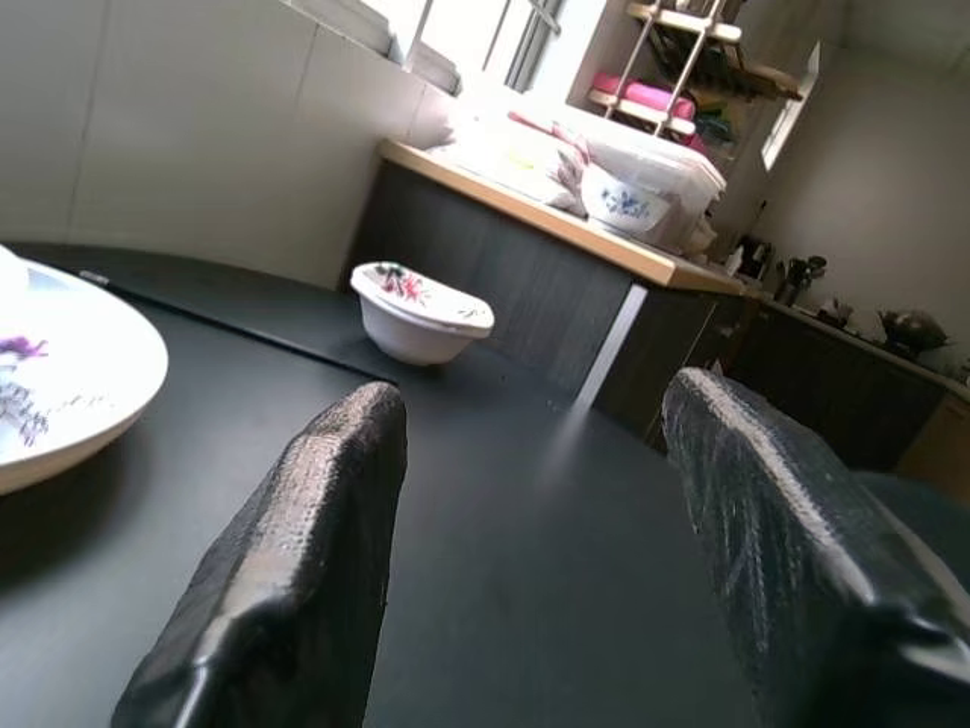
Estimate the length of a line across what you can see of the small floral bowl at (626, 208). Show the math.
Real size ≈ 10.8 cm
Edges: (580, 187), (658, 223)
Apparent size = √((658 - 580)² + (223 - 187)²) = 86 px
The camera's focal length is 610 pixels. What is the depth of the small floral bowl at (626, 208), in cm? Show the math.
Depth = focal length · real size / apparent size = 610 · 10.8 / 86 = 76.6 cm
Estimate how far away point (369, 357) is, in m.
0.538
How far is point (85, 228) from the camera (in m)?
0.534
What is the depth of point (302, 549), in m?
0.060
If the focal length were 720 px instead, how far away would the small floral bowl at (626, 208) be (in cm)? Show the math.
Depth = focal length · real size / apparent size = 720 · 10.8 / 86 = 90.4 cm
